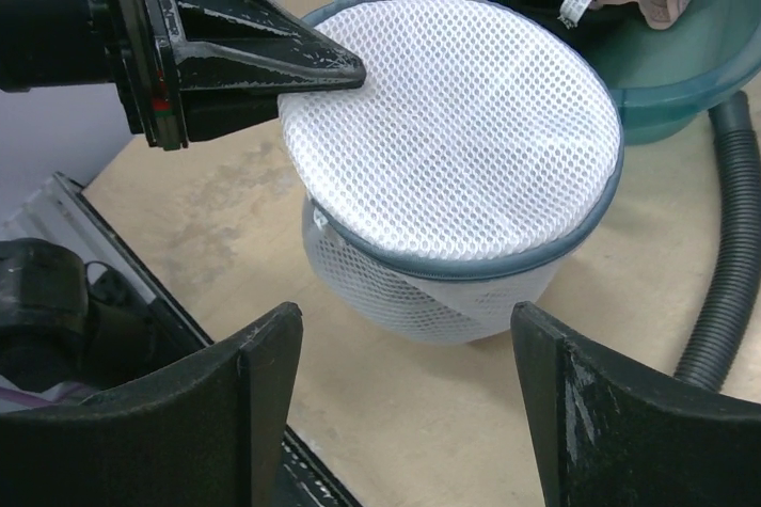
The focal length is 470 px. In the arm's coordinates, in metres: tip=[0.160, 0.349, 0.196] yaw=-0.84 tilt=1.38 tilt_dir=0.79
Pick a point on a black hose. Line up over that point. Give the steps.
Black hose: pixel (706, 363)
Going straight down, the gripper lands at: (491, 407)
Gap right in the picture ≈ 0.126 m
Gap up in the picture ≈ 0.013 m
Picture right, in the arm's axes = (cos(yaw), sin(yaw)) = (cos(-0.84), sin(-0.84)) = (0.667, -0.745)
Picture up, in the arm's axes = (-sin(yaw), cos(yaw)) = (0.745, 0.667)
Move = gap right × picture right + gap up × picture up = 0.126 × (0.667, -0.745) + 0.013 × (0.745, 0.667) = (0.094, -0.085) m
Target = tip + move = (0.160, 0.349) + (0.094, -0.085) = (0.254, 0.264) m
Length of the move = √(0.094² + (-0.085)²) = 0.127 m
Lined up before moving (within 0.02 m)? 0.127 ≥ 0.02, so no
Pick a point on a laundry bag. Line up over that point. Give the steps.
Laundry bag: pixel (457, 159)
Going straight down, the gripper lands at: (491, 407)
Gap right in the picture ≈ 0.016 m (as if seen from straight overhead; perspective puts the point's pixel left of the landing spot)
Gap up in the picture ≈ 0.076 m
Picture right, in the arm's axes = (cos(yaw), sin(yaw)) = (cos(-0.84), sin(-0.84)) = (0.667, -0.745)
Picture up, in the arm's axes = (-sin(yaw), cos(yaw)) = (0.745, 0.667)
Move = gap right × picture right + gap up × picture up = 0.016 × (0.667, -0.745) + 0.076 × (0.745, 0.667) = (0.067, 0.039) m
Target = tip + move = (0.160, 0.349) + (0.067, 0.039) = (0.227, 0.388) m
Length of the move = √(0.067² + 0.039²) = 0.078 m
Lined up before moving (within 0.02 m)? 0.078 ≥ 0.02, so no
